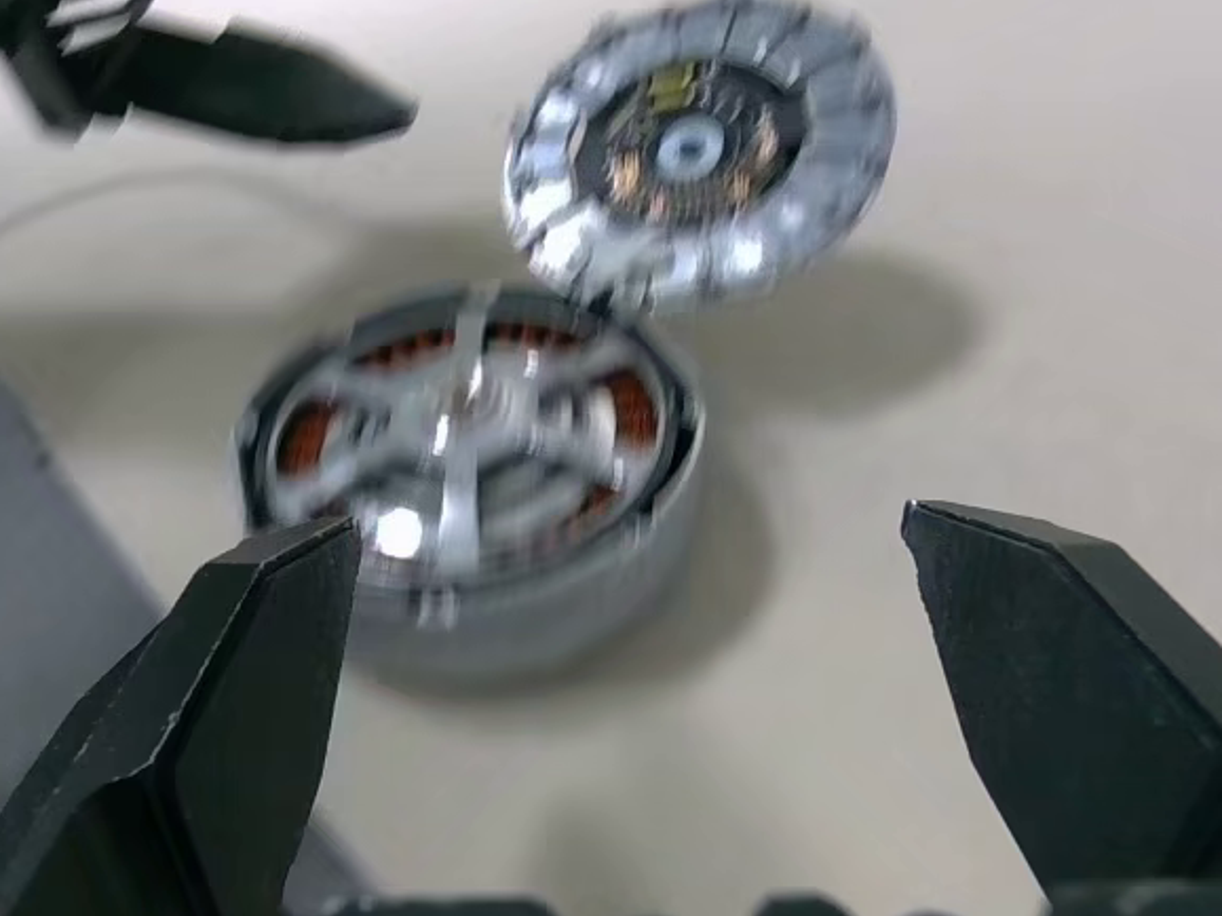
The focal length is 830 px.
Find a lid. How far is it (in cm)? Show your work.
Pixel: (708, 146)
Edge pixels: (506, 214), (891, 95)
Size in the image = √((891 - 506)² + (214 - 95)²) = 403 px
Real size ≈ 9.0 cm
Depth = focal length · real size / size in the image = 830 · 9.0 / 403 = 18.5 cm
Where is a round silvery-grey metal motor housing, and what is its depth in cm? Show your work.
Pixel: (507, 437)
Edge pixels: (247, 509), (699, 463)
Size in the image = √((699 - 247)² + (509 - 463)²) = 454 px
Real size ≈ 8.3 cm
Depth = focal length · real size / size in the image = 830 · 8.3 / 454 = 15.2 cm
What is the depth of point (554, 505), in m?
0.15
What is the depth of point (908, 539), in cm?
9.9
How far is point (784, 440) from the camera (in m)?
0.18
